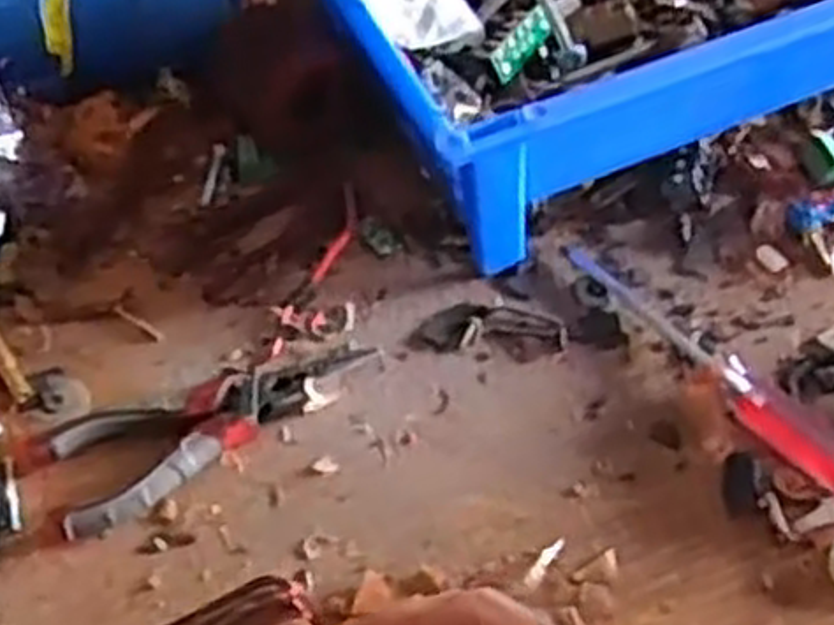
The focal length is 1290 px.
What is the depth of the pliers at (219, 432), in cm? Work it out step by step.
Edge pixels: (20, 485), (356, 343)
Real size parallel to the image plane ~ 15.7 cm
Apparent size = sqrt((356 - 20)**2 + (485 - 343)**2) = 365 px
Depth = focal length * real size / apparent size = 1290 * 15.7 / 365 = 55.5 cm
